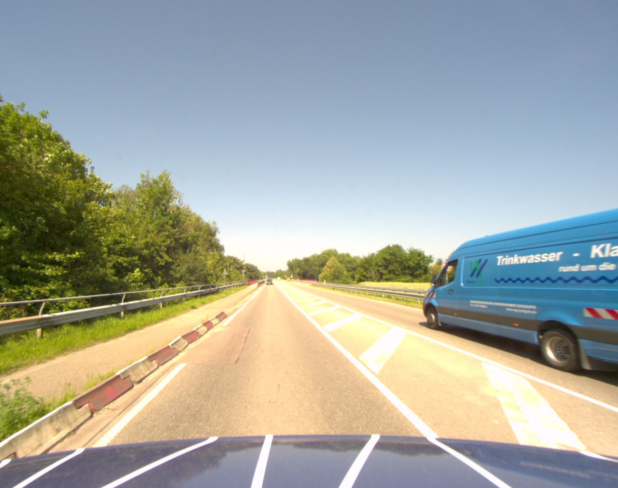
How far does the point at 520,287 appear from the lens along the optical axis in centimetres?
656

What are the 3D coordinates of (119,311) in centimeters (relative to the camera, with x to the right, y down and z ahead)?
(-684, 240, 1022)

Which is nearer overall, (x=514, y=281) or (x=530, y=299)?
(x=530, y=299)

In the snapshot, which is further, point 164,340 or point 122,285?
point 122,285

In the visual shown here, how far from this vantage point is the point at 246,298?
999 inches

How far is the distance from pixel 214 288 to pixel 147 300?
538 inches

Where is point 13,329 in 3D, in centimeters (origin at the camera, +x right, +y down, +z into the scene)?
(-649, 185, 593)

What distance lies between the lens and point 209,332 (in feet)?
30.6

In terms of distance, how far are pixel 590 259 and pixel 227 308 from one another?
15.3 metres

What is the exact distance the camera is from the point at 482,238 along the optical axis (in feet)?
26.1

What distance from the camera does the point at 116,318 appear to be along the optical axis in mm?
10979

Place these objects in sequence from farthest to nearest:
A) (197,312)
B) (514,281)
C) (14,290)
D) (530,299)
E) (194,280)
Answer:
(194,280)
(197,312)
(14,290)
(514,281)
(530,299)

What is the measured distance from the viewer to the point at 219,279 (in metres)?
35.3

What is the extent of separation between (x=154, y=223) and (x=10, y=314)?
55.2 ft

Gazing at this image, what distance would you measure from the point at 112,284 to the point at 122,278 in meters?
5.17

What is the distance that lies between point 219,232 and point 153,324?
1441 inches

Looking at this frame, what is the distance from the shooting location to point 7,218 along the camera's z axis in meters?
7.86

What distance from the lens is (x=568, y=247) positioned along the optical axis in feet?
18.9

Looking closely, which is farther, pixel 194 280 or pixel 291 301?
pixel 194 280

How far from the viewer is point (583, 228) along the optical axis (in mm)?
5540

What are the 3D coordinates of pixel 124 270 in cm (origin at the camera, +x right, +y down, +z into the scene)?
(-987, 137, 1544)

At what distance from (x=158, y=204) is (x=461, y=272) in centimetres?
2179

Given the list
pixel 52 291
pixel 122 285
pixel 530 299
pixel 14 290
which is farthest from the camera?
pixel 122 285
